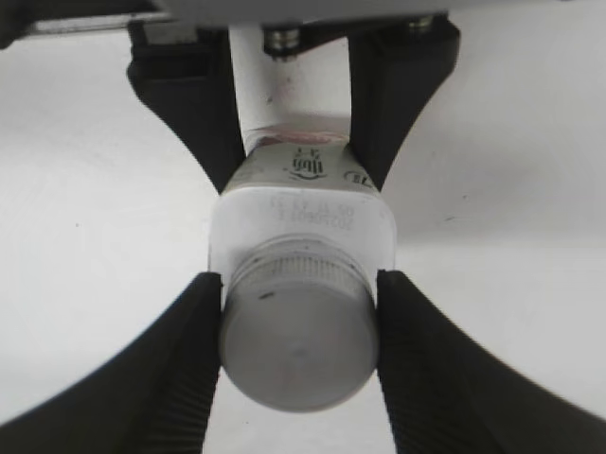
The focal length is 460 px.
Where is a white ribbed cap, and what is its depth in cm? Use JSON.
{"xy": [299, 344], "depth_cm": 10.6}
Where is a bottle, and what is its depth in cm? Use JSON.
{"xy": [304, 224], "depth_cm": 11.9}
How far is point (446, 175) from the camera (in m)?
0.222
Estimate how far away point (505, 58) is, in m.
0.207
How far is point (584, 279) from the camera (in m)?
0.236
